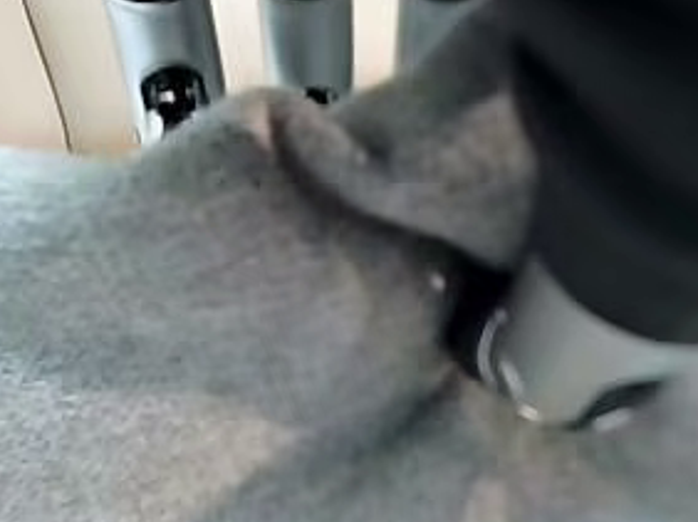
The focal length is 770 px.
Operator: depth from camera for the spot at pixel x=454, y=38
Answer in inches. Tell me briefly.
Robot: Around 3.7 inches.
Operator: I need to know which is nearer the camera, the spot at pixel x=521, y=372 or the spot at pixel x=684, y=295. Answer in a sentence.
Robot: The spot at pixel x=684, y=295 is the nearer one.
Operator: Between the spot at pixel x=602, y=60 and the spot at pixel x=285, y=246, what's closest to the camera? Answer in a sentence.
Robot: The spot at pixel x=602, y=60 is in front.
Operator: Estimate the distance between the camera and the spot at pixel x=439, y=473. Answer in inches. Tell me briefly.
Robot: 4.1 inches, roughly.
